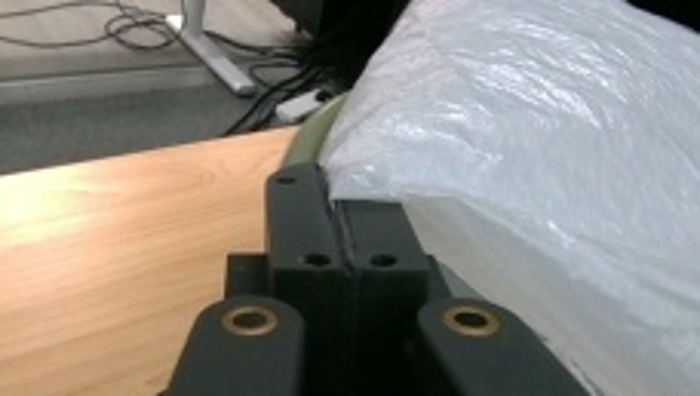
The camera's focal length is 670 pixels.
Input: Can you tell me which is farther away, the point at (72,360) or the point at (323,81)?
Output: point at (323,81)
Input: How far away from the viewer does the point at (308,124) sit? In millimetres, please.
Output: 224
Input: Where along the depth axis is the point at (53,1), counting from the camera? In millimetres, please.
Output: 2122
Input: Using depth, how far is the point at (323,81) from the point at (299,376)? In millimetres, please.
Output: 2047
Input: Please verify whether the lens is less than 40 mm from the point at (299,376). Return a boolean.
Output: False
Input: Camera-to-point at (397,385) range? In millimetres, please.
Output: 90
Input: The point at (308,124) to the point at (72,360), how far? In millimetres, please.
Output: 222
Input: distance camera the point at (84,133)
In millimetres, please.
Output: 1602
